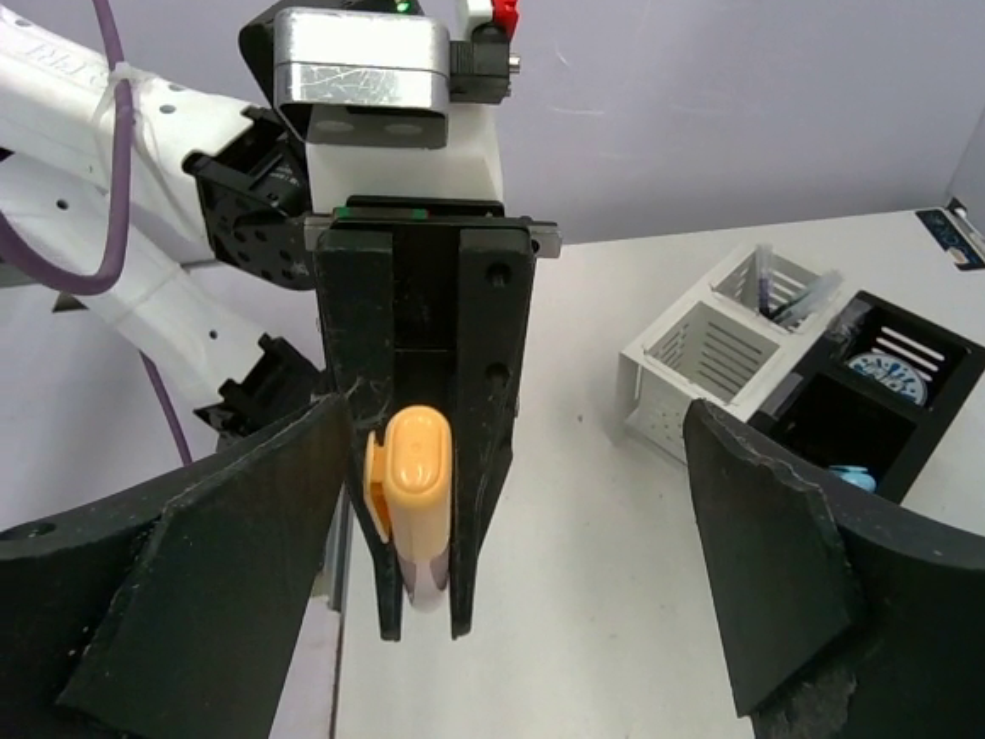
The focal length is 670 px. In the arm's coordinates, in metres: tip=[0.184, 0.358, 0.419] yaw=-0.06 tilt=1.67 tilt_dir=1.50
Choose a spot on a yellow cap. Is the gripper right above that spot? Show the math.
Yellow cap: at (410, 468)
Where the gripper would land: below the picture
Gap right in the picture ≈ -0.020 m
Gap up in the picture ≈ -0.017 m (as if seen from straight overhead; perspective puts the point's pixel above the landing spot)
Picture right, in the arm's axes = (cos(yaw), sin(yaw)) = (cos(-0.06), sin(-0.06)) = (0.998, -0.060)
Picture up, in the arm's axes = (-sin(yaw), cos(yaw)) = (0.060, 0.998)
Move = gap right × picture right + gap up × picture up = -0.020 × (0.998, -0.060) + (-0.017) × (0.060, 0.998) = (-0.021, -0.016) m
New position = tip + move = (0.184, 0.358) + (-0.021, -0.016) = (0.163, 0.342) m
Length of the move = √((-0.021)² + (-0.016)²) = 0.026 m
Lined up (within 0.02 m)? 0.026 ≥ 0.02, so no
